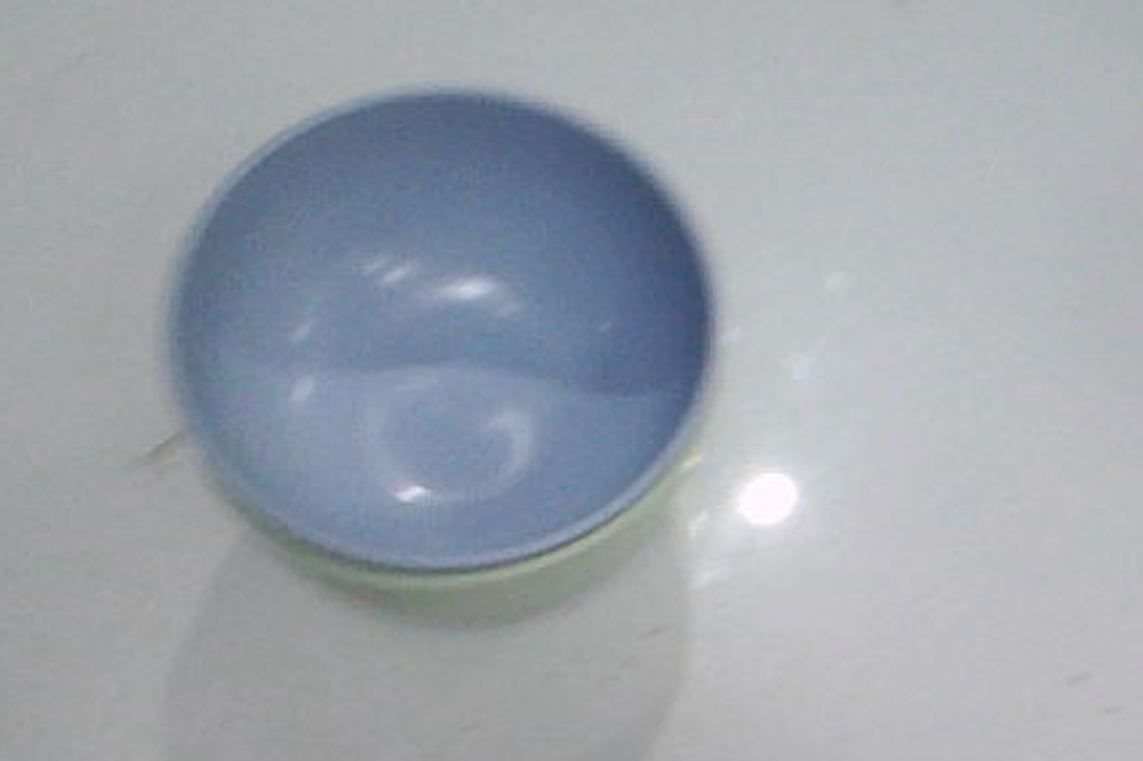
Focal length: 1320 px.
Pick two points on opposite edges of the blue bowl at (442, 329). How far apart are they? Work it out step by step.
True size ≈ 13.3 cm
Edge pixels: (170, 333), (708, 333)
Apparent size = 708 - 170 = 538 px
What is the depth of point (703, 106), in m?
0.492
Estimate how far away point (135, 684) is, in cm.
35.8
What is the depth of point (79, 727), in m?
0.352
